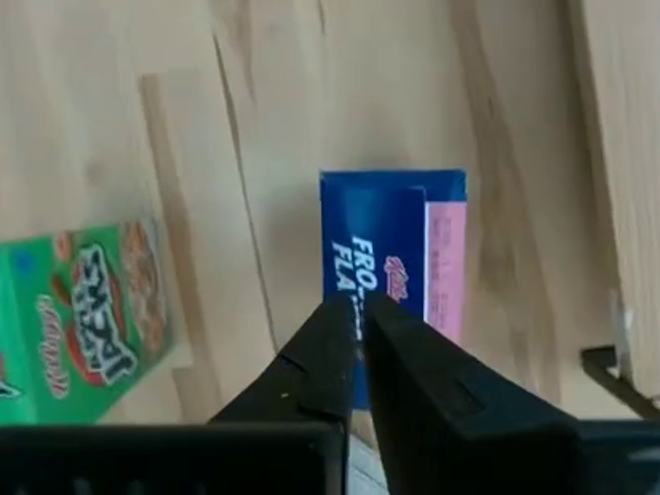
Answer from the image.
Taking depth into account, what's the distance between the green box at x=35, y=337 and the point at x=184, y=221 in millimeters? ~116mm
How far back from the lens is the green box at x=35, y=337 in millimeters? ~164mm
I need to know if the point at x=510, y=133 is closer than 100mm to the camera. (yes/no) no
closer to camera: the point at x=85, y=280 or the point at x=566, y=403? the point at x=85, y=280
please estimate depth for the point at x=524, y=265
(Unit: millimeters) ~266mm
